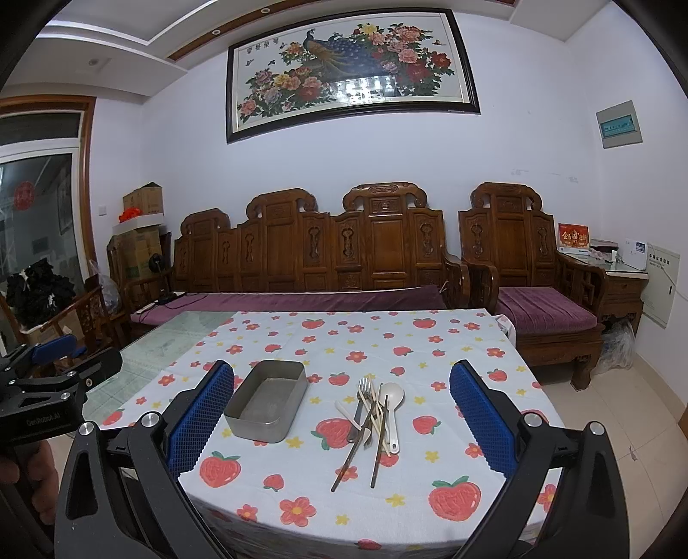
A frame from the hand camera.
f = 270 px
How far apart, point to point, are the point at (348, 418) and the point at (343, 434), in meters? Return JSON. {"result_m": 0.040}
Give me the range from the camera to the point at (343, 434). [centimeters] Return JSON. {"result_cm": 43.8}
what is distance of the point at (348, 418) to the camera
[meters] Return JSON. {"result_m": 0.472}
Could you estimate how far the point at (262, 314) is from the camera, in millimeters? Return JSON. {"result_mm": 1054}
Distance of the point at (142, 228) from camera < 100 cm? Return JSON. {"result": false}
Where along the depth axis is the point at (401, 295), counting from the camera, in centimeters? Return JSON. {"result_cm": 143.7}
